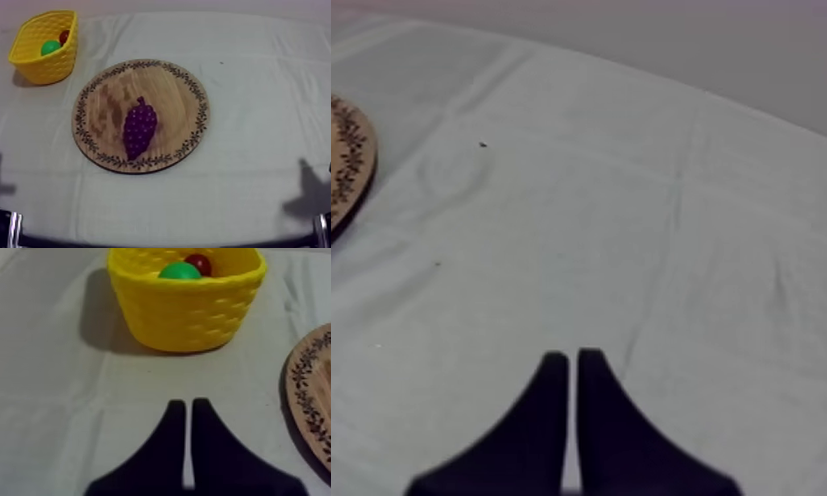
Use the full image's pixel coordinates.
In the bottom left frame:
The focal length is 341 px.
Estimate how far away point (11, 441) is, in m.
0.314
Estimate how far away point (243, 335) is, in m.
0.467
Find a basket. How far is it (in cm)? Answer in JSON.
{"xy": [184, 310], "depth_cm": 38.4}
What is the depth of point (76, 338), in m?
0.455
